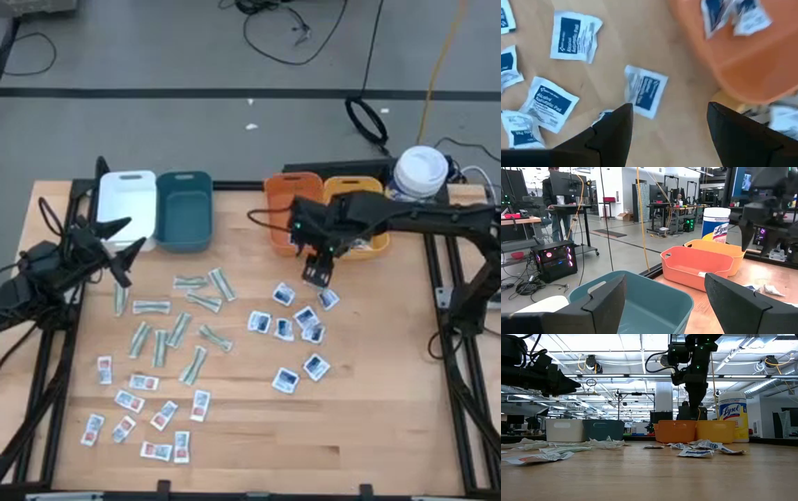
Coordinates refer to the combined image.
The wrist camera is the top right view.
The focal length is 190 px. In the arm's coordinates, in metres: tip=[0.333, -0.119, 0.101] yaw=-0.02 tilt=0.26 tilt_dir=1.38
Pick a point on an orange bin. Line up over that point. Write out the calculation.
Orange bin: at (793, 58)
Going straight down, the gripper lands at: (656, 84)
Gap right in the image ≈ 0.121 m
Gap up in the image ≈ 0.029 m
Image right, in the arm's axes = (cos(yaw), sin(yaw)) = (cos(-0.02), sin(-0.02)) = (1.000, -0.020)
Image up, in the arm's axes = (-sin(yaw), cos(yaw)) = (0.020, 1.000)
Move = gap right × image right + gap up × image up = 0.121 × (1.000, -0.020) + 0.029 × (0.020, 1.000) = (0.122, 0.027) m
Goal = tip + move = (0.333, -0.119) + (0.122, 0.027) = (0.455, -0.092) m
Length of the move = √(0.122² + 0.027²) = 0.125 m
Already lined up (within 0.02 m)? 0.125 ≥ 0.02, so no
